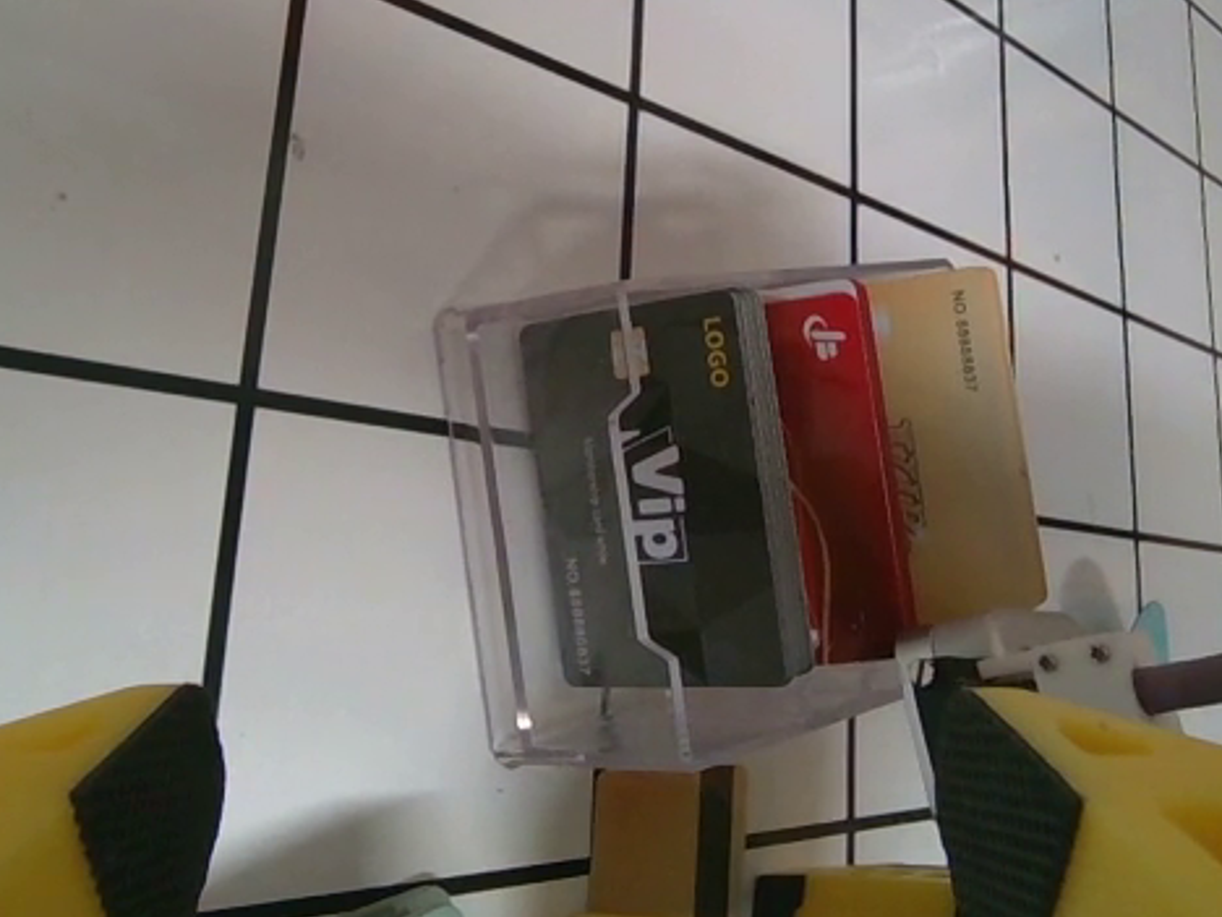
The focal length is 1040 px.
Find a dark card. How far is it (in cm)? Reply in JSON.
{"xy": [661, 495], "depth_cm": 23.0}
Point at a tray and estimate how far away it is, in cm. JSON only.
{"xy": [484, 513], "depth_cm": 24.3}
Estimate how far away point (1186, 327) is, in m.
0.51
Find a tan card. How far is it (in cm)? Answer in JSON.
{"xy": [962, 434], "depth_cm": 25.1}
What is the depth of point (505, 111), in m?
0.26
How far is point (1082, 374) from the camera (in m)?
0.43
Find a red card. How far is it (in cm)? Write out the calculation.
Pixel: (831, 434)
Edge pixels: (815, 292), (870, 659)
Size in the image = sqrt((870 - 815)^2 + (659 - 292)^2) = 371 px
Real size ≈ 8.6 cm
Depth = focal length * real size / size in the image = 1040 * 8.6 / 371 = 24.1 cm
